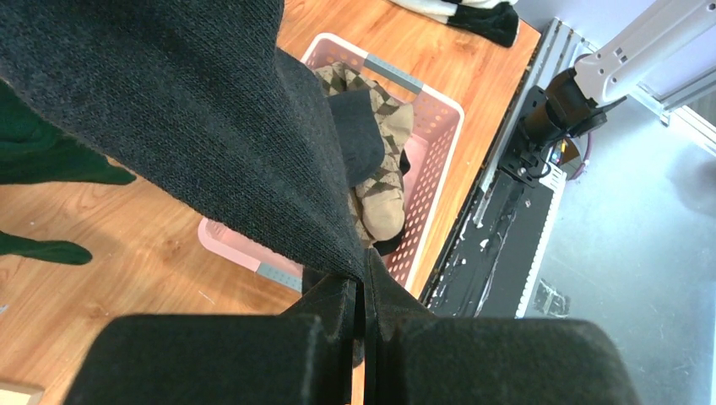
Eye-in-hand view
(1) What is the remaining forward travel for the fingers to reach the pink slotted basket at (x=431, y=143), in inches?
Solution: approx. 12.9 in
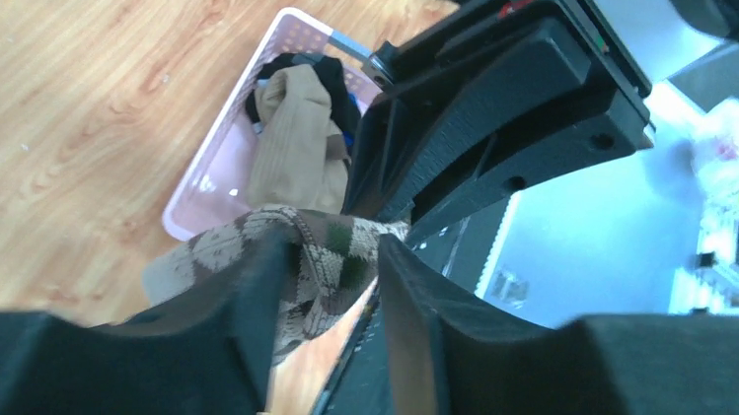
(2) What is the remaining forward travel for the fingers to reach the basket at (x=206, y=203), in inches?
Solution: approx. 8.2 in
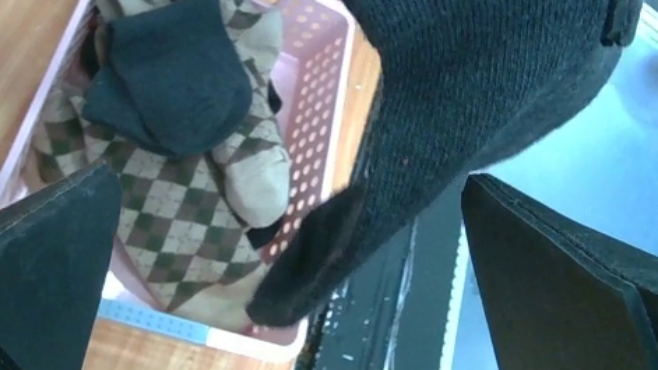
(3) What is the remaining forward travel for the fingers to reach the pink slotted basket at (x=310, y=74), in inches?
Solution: approx. 11.3 in
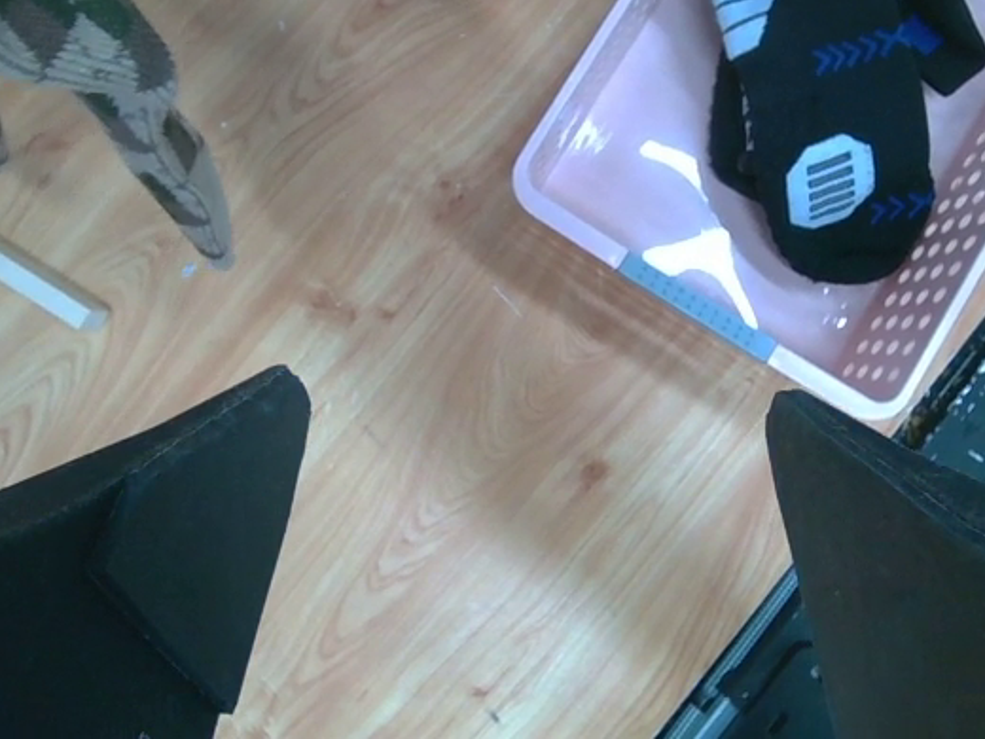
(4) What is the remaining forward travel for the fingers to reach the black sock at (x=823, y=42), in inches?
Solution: approx. 10.8 in
